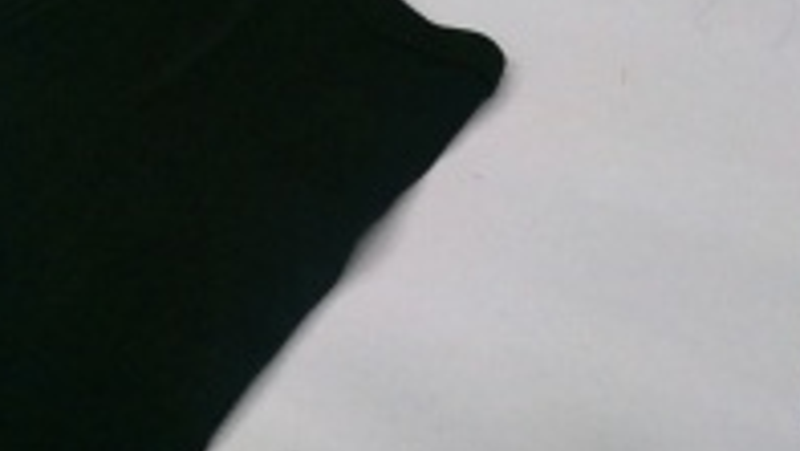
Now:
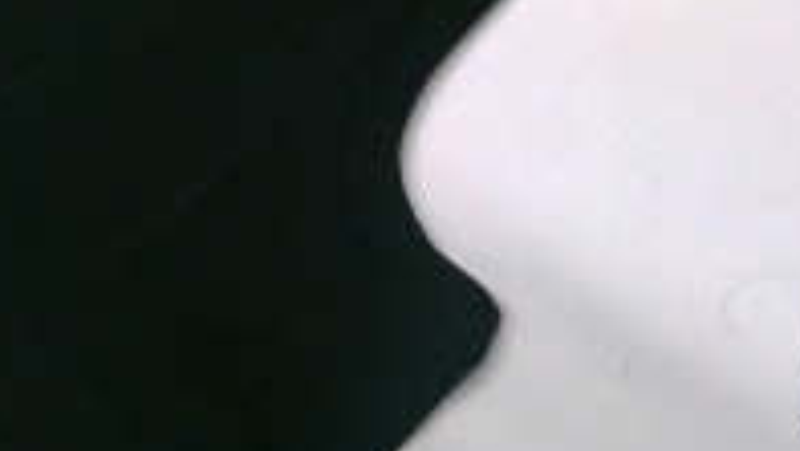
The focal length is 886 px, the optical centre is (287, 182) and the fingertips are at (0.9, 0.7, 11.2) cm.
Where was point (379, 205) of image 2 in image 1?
[380, 11]
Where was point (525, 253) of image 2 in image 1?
[515, 20]
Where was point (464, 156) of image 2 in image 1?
out of view
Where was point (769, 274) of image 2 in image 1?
out of view
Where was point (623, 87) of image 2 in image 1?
out of view
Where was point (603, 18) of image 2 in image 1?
out of view
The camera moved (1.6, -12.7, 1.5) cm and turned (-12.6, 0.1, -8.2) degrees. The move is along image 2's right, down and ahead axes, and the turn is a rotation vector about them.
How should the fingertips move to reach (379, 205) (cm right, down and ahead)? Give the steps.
Same point in image 1: (380, 11)
Lens distortion: small
With the camera's turn undone = (380, 11) rotated by (12.6, -0.1, 8.2) degrees = (424, -186)
Disparity in y = -186 - 205 = -391 px
Pixels from centre = -186 - 182 = -368 px
Depth = (focal length * move down - pixels from centre * move ahead) / disparity = (886 * (-12.7) - (-368) * 1.5) / (-391) = (-11252.2 - (-552)) / (-391) = -10700.2 / (-391) = 27.4 cm
Right of the camera = (x - centre x) * depth / focal length = (379 - 287) * 27.4 / 886 = 2.8 cm
Down from the camera = (y - centre y) * depth / focal length = (205 - 182) * 27.4 / 886 = 0.7 cm
Offset = (right, down, depth) - fingertips = (2.8, 0.7, 27.4) - (0.9, 0.7, 11.2) = (1.9, 0.0, 16.2) cm
Between the fingers? no
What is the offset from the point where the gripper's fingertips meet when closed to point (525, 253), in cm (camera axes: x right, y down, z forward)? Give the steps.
Same point in image 1: (515, 20)
Lens distortion: small
With the camera's turn undone = (515, 20) rotated by (12.6, -0.1, 8.2) degrees = (564, -155)
Disparity in y = -155 - 253 = -408 px
Pixels from centre = -155 - 182 = -337 px
Depth = (focal length * move down - pixels from centre * move ahead) / disparity = (886 * (-12.7) - (-337) * 1.5) / (-408) = (-11252.2 - (-505.5)) / (-408) = -10746.7 / (-408) = 26.3 cm
Right of the camera = (x - centre x) * depth / focal length = (525 - 287) * 26.3 / 886 = 7.1 cm
Down from the camera = (y - centre y) * depth / focal length = (253 - 182) * 26.3 / 886 = 2.1 cm
Offset = (right, down, depth) - fingertips = (7.1, 2.1, 26.3) - (0.9, 0.7, 11.2) = (6.2, 1.4, 15.1) cm
Between the fingers? no
